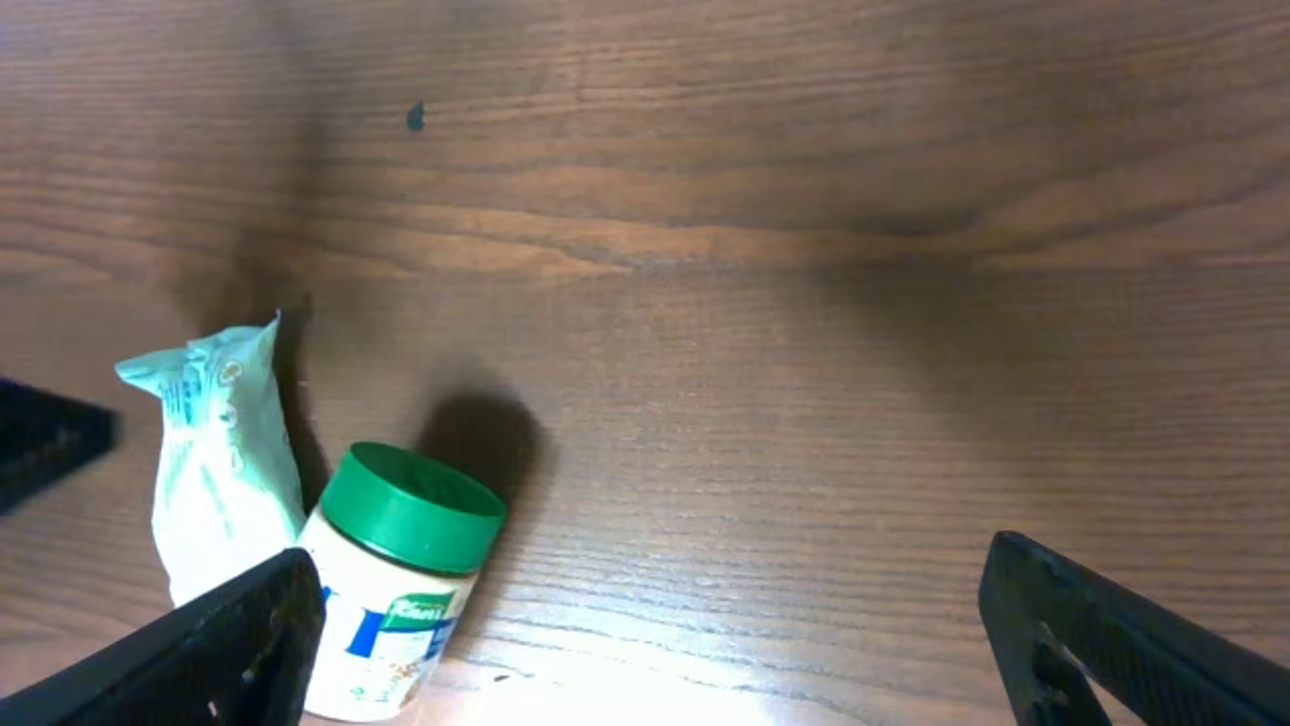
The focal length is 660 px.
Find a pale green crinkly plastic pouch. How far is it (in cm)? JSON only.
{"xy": [226, 505], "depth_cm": 28.3}
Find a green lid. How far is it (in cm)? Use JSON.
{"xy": [418, 513], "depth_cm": 22.7}
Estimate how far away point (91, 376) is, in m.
0.344
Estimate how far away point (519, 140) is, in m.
0.312
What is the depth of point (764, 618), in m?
0.255
